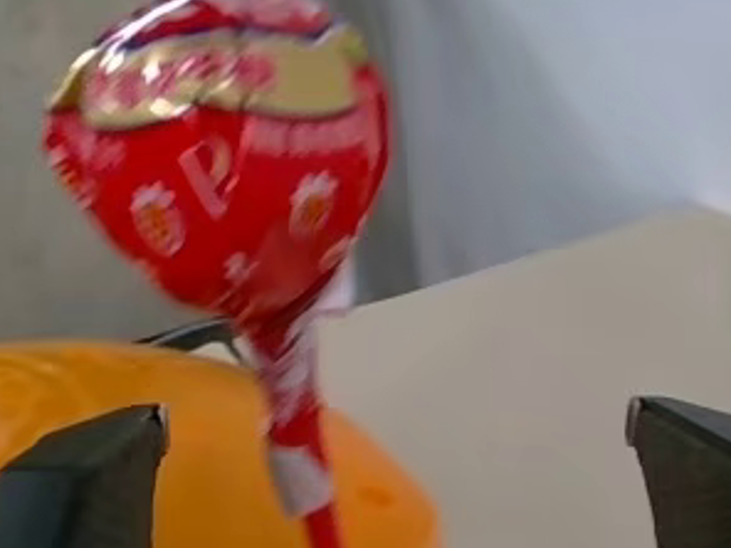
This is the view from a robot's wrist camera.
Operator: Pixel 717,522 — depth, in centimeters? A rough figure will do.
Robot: 8cm
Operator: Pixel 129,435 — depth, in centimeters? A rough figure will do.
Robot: 9cm
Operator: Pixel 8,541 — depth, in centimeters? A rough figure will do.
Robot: 7cm
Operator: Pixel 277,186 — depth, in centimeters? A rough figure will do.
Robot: 9cm
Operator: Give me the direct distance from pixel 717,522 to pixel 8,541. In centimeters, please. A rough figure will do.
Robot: 6cm
